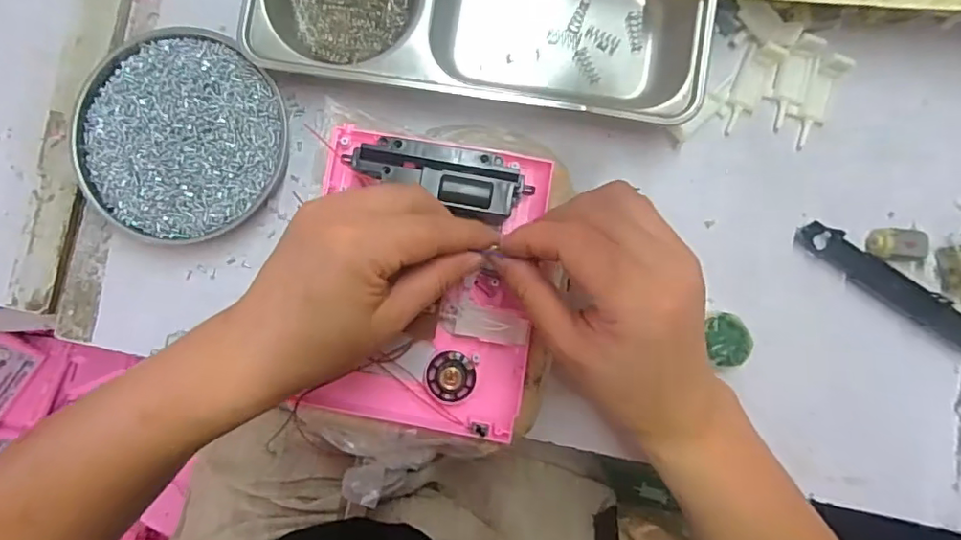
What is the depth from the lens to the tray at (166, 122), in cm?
36.2
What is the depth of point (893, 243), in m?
0.34
